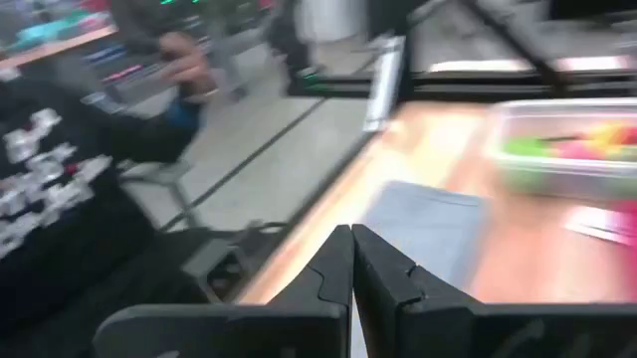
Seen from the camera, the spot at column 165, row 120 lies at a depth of 542 millimetres.
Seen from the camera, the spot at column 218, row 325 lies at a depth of 35 millimetres.
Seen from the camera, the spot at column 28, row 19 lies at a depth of 1961 millimetres.
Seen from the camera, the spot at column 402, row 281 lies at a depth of 66 millimetres.
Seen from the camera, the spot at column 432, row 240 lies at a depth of 295 millimetres.
